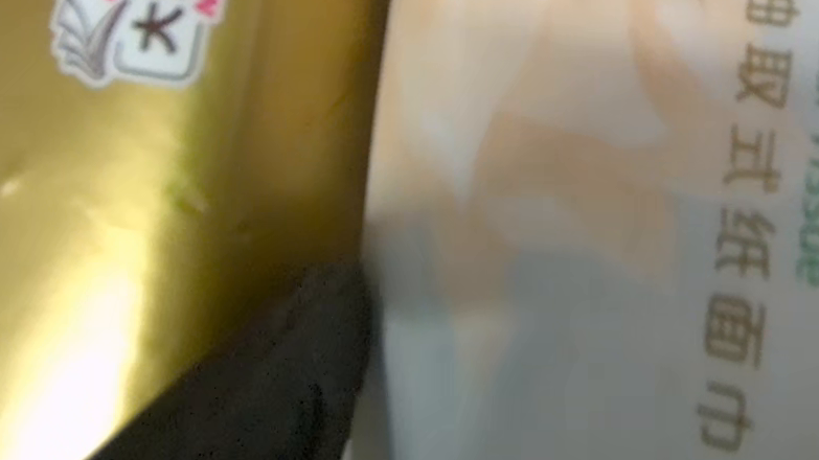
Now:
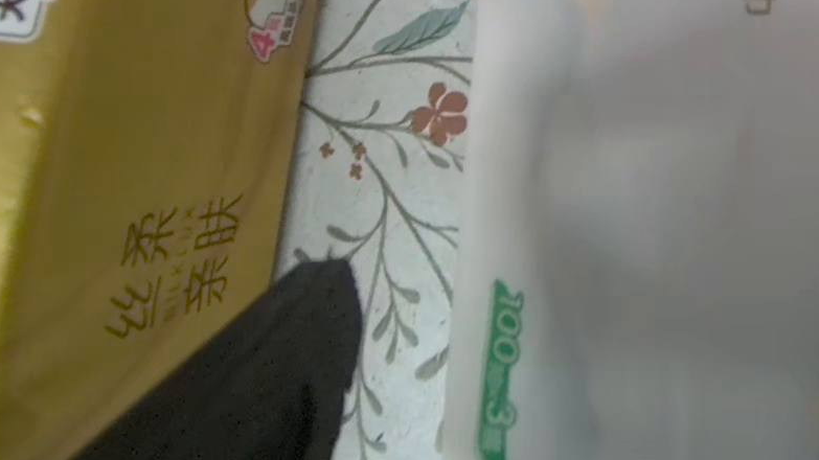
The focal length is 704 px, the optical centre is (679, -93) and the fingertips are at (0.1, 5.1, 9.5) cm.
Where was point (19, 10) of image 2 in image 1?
[168, 37]
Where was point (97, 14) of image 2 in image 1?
[278, 41]
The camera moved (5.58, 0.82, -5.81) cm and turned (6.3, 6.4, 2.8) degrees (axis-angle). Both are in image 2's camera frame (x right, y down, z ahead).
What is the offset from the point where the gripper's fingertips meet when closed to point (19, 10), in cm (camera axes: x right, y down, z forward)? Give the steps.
Same point in image 1: (168, 37)
Lens distortion: small
With the camera's turn undone = (168, 37) rotated by (-6.3, -6.4, -2.8) degrees = (28, 167)
Shift in y = 167 - 10 = 157 px
Pixels from centre = 167 - (-93) = 260 px
Depth = (focal length · move down - pixels from centre · move ahead) / shift = (704 · 0.82 - 260 · (-5.81)) / 157 = (577.28 - (-1510.6)) / 157 = 2087.88 / 157 = 13.3 cm
Right of the camera = (x - centre x) · depth / focal length = (19 - 679) · 13.3 / 704 = -12.5 cm
Down from the camera = (y - centre y) · depth / focal length = (10 - (-93)) · 13.3 / 704 = 1.9 cm
Offset = (right, down, depth) - fingertips = (-12.5, 1.9, 13.3) - (0.1, 5.1, 9.5) = (-12.6, -3.2, 3.8) cm
Between the fingers? no
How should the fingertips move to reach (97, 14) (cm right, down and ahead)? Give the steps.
Same point in image 1: (278, 41)
Lens distortion: small
With the camera's turn undone = (278, 41) rotated by (-6.3, -6.4, -2.8) degrees = (161, 161)
Shift in y = 161 - 14 = 147 px
Pixels from centre = 161 - (-93) = 254 px
Depth = (focal length · move down - pixels from centre · move ahead) / shift = (704 · 0.82 - 254 · (-5.81)) / 147 = (577.28 - (-1475.74)) / 147 = 2053.02 / 147 = 14.0 cm
Right of the camera = (x - centre x) · depth / focal length = (97 - 679) · 14.0 / 704 = -11.6 cm
Down from the camera = (y - centre y) · depth / focal length = (14 - (-93)) · 14.0 / 704 = 2.1 cm
Offset = (right, down, depth) - fingertips = (-11.6, 2.1, 14.0) - (0.1, 5.1, 9.5) = (-11.7, -3.0, 4.5) cm
Between the fingers? no
